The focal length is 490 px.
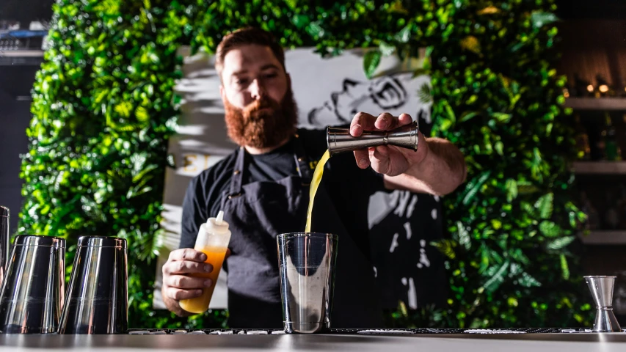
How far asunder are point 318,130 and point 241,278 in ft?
2.37

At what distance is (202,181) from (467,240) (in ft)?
3.84

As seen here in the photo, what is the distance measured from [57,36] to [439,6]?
1854mm

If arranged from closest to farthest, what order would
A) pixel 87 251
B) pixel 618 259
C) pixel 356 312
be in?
pixel 87 251 < pixel 356 312 < pixel 618 259

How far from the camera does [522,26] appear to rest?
7.76 feet

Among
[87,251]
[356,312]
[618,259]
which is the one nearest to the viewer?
[87,251]

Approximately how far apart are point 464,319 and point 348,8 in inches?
59.1

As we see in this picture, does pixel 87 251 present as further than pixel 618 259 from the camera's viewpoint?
No

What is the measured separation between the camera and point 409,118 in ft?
3.28

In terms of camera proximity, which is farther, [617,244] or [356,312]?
[617,244]

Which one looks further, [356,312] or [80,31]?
[80,31]

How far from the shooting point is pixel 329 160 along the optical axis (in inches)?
79.2

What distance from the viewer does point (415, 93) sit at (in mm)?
2242

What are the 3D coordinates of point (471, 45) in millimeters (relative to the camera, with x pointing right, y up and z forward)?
(739, 611, 2283)

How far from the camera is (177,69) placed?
231 centimetres

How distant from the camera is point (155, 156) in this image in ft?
7.29

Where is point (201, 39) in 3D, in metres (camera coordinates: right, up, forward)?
(-0.53, 0.64, 2.30)

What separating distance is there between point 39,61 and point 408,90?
1.79 meters

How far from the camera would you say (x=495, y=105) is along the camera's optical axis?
2.25 meters

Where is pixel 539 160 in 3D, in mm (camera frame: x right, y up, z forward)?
(1008, 70, 2182)

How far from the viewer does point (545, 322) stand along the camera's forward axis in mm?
2072

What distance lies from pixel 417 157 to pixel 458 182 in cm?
54

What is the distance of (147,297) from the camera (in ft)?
6.86
